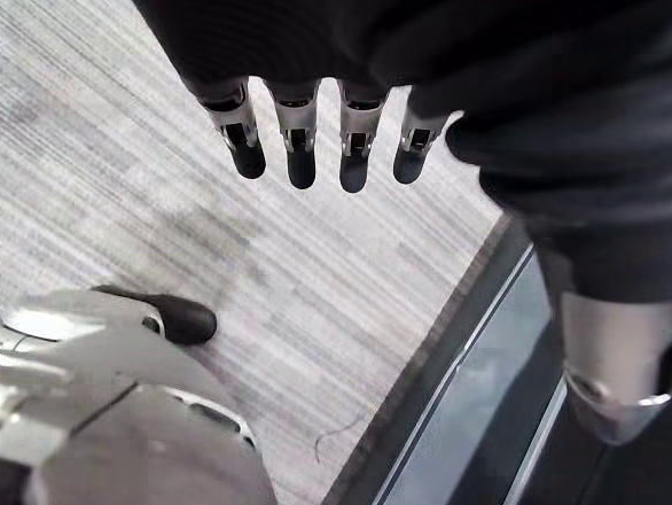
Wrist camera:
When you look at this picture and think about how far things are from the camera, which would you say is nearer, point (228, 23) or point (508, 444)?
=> point (228, 23)
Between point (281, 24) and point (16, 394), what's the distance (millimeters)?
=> 189
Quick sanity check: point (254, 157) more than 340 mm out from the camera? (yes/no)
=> No
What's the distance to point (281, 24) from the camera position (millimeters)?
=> 70
